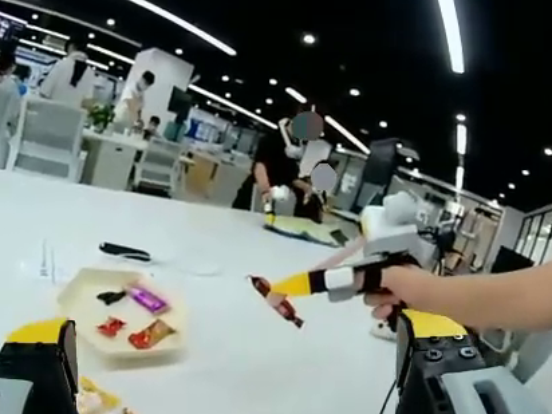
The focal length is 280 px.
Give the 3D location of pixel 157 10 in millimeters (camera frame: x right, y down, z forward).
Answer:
(-1491, -2631, 2876)

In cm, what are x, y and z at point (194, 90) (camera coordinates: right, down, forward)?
(-162.6, -240.5, 533.8)

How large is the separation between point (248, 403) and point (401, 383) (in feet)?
1.032

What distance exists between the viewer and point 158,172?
292.3 centimetres

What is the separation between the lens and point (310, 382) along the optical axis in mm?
402

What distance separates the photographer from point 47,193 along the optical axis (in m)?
0.641

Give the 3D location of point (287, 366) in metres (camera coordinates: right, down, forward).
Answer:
(0.028, 0.269, 0.429)

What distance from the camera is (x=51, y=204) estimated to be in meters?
0.592

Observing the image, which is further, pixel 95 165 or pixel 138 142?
pixel 138 142

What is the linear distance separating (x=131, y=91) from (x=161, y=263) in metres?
3.775

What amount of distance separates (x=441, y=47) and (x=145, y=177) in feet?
12.130

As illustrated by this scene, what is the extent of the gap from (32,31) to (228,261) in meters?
6.957

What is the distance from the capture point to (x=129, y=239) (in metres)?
0.642

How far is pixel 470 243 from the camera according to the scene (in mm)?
4919

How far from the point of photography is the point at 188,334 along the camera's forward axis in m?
0.413

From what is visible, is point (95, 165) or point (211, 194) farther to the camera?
point (211, 194)

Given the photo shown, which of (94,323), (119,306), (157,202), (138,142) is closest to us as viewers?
(94,323)

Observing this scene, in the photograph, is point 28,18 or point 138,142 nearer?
point 138,142

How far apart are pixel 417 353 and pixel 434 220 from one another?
638.2 cm

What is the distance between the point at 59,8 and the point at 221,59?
3.501m

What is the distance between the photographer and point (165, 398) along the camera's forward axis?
269mm

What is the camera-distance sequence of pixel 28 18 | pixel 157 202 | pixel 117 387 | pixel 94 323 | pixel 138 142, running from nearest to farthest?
pixel 117 387
pixel 94 323
pixel 157 202
pixel 138 142
pixel 28 18

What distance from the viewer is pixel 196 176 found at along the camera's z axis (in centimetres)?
474.8
